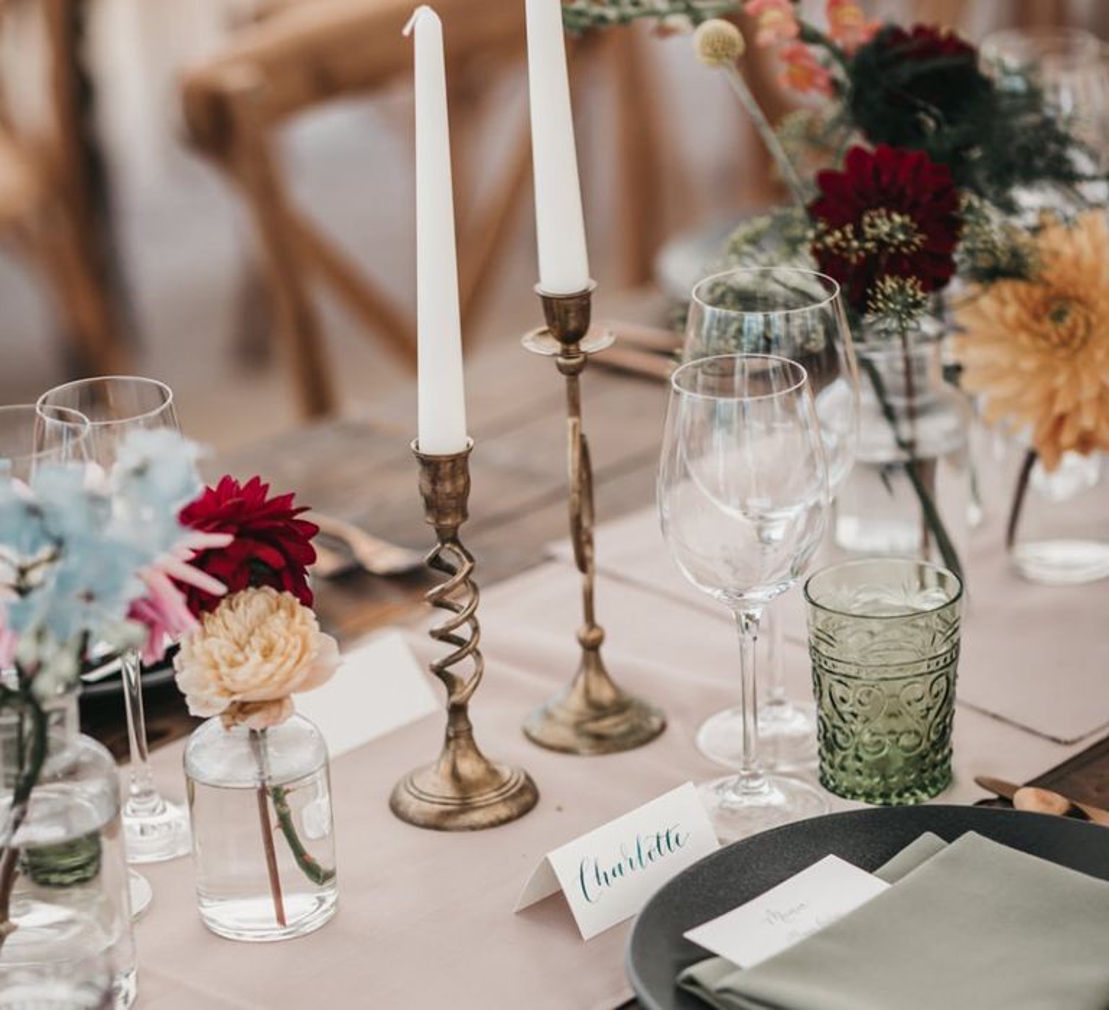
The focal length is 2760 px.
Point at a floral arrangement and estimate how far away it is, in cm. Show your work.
Location: (256, 637)
Endpoints: (230, 476), (282, 922)
Span in the image = sqrt((282 - 230)**2 + (922 - 476)**2) = 449 px
True span ~ 16.3 cm
Distance from the camera = focal length * true span / span in the image = 2760 * 16.3 / 449 = 100.2 cm
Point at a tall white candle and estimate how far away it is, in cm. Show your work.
Location: (435, 254)
Endpoints: (426, 7), (444, 453)
Span in the image = sqrt((444 - 426)**2 + (453 - 7)**2) = 446 px
True span ~ 17.2 cm
Distance from the camera = focal length * true span / span in the image = 2760 * 17.2 / 446 = 106.4 cm
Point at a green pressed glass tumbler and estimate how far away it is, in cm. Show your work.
Location: (885, 677)
Endpoints: (883, 559), (888, 804)
Span in the image = sqrt((888 - 883)**2 + (804 - 559)**2) = 245 px
True span ~ 10.1 cm
Distance from the camera = focal length * true span / span in the image = 2760 * 10.1 / 245 = 113.8 cm
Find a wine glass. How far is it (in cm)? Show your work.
Location: (835, 388)
Endpoints: (774, 765), (783, 267)
Span in the image = sqrt((783 - 774)**2 + (765 - 267)**2) = 498 px
True span ~ 21.5 cm
Distance from the camera = focal length * true span / span in the image = 2760 * 21.5 / 498 = 119.2 cm
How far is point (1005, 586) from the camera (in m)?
1.358
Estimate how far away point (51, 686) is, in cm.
89.7
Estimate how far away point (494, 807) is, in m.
1.150
